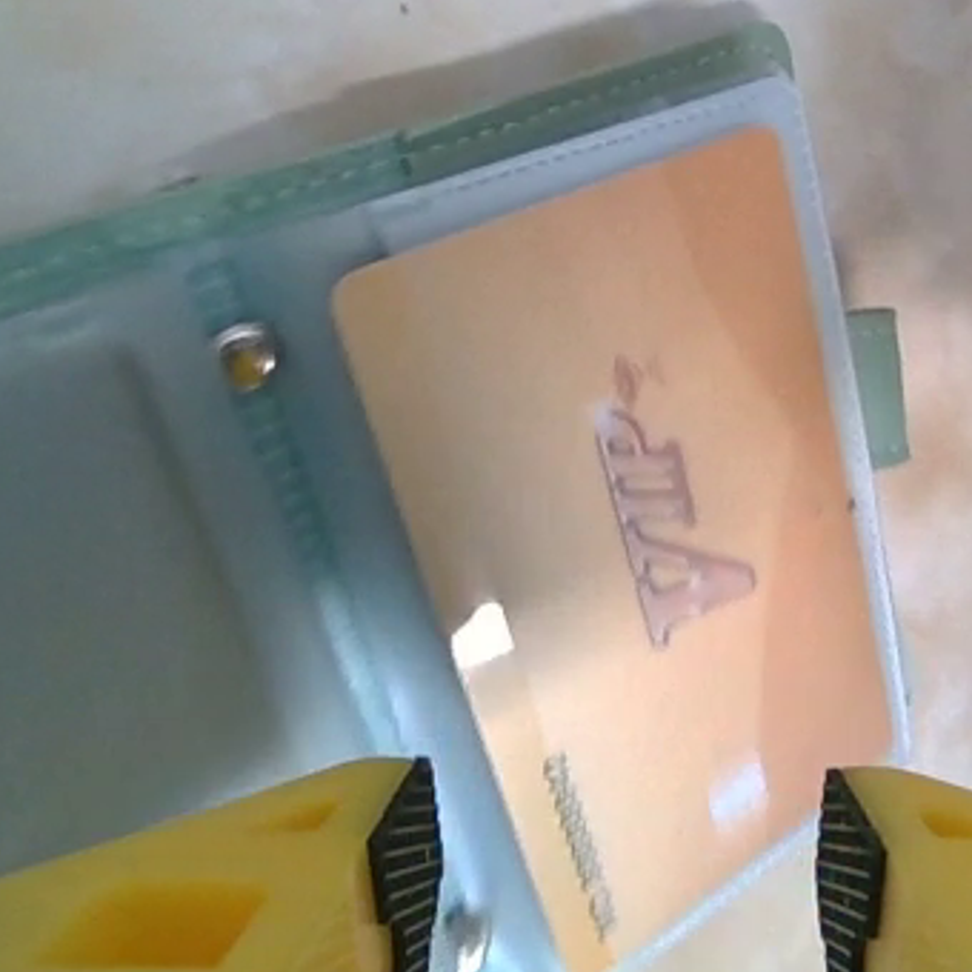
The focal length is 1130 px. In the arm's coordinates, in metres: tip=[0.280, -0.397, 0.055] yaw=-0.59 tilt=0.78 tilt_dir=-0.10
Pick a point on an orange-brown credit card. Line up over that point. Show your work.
Orange-brown credit card: at (593, 370)
Where the gripper would land: (474, 730)
Error right in the picture ≈ 0.014 m
Error up in the picture ≈ 0.035 m
Picture right, in the arm's axes = (cos(yaw), sin(yaw)) = (cos(-0.59), sin(-0.59)) = (0.831, -0.556)
Picture up, in the arm's axes = (-sin(yaw), cos(yaw)) = (0.556, 0.831)
Move = error right · picture right + error up · picture up = 0.014 · (0.831, -0.556) + 0.035 · (0.556, 0.831) = (0.031, 0.021) m
Target = tip + move = (0.280, -0.397) + (0.031, 0.021) = (0.311, -0.376) m
Distance to move = √(0.031² + 0.021²) = 0.037 m
Lined up before moving (within 0.02 m)? 0.037 ≥ 0.02, so no
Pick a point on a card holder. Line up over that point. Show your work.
Card holder: at (72, 590)
Where the gripper would land: (474, 730)
Error right in the picture ≈ -0.033 m
Error up in the picture ≈ 0.017 m
Picture right, in the arm's axes = (cos(yaw), sin(yaw)) = (cos(-0.59), sin(-0.59)) = (0.831, -0.556)
Picture up, in the arm's axes = (-sin(yaw), cos(yaw)) = (0.556, 0.831)
Move = error right · picture right + error up · picture up = -0.033 · (0.831, -0.556) + 0.017 · (0.556, 0.831) = (-0.018, 0.032) m
Target = tip + move = (0.280, -0.397) + (-0.018, 0.032) = (0.262, -0.365) m
Distance to move = √((-0.018)² + 0.032²) = 0.037 m
Lined up before moving (within 0.02 m)? 0.037 ≥ 0.02, so no
